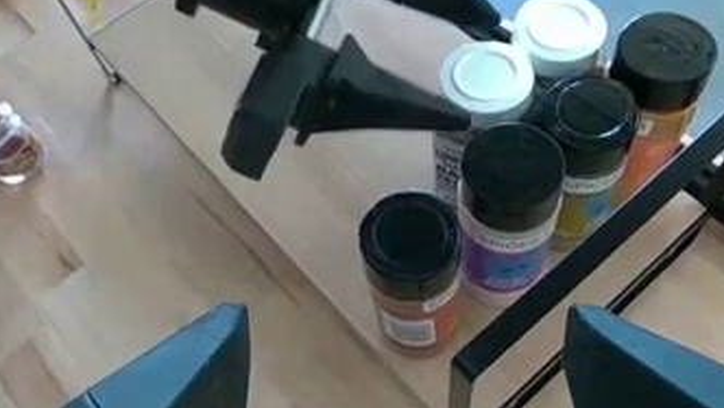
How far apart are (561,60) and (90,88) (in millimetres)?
395

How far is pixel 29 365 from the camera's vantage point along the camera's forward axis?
1.499ft

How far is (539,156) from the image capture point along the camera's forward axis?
1.022 ft

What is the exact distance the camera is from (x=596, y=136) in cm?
32.0

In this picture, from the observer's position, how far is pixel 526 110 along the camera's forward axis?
0.34 meters

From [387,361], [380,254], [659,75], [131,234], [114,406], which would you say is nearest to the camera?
[114,406]

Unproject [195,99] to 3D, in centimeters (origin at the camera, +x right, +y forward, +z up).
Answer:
(-11.8, 49.8, 7.4)

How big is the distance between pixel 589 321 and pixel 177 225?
430 mm

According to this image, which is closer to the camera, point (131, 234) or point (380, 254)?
point (380, 254)

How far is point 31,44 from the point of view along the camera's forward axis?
1.998 feet

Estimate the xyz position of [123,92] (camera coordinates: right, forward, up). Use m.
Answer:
(-0.193, 0.566, 0.090)

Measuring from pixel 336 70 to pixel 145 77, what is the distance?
0.27m

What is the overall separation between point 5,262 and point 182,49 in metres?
0.20

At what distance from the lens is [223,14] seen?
322mm

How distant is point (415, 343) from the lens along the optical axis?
1.198 ft

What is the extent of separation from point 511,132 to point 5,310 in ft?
1.20

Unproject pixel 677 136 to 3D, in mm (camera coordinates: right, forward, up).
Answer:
(159, 361, 34)

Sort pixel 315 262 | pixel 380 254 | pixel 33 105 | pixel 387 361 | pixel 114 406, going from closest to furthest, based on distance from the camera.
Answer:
1. pixel 114 406
2. pixel 380 254
3. pixel 387 361
4. pixel 315 262
5. pixel 33 105

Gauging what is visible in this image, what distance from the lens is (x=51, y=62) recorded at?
0.59m

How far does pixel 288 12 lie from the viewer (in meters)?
0.31

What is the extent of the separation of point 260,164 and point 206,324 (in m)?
0.20

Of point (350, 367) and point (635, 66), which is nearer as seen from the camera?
point (635, 66)

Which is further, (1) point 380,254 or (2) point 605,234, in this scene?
(1) point 380,254
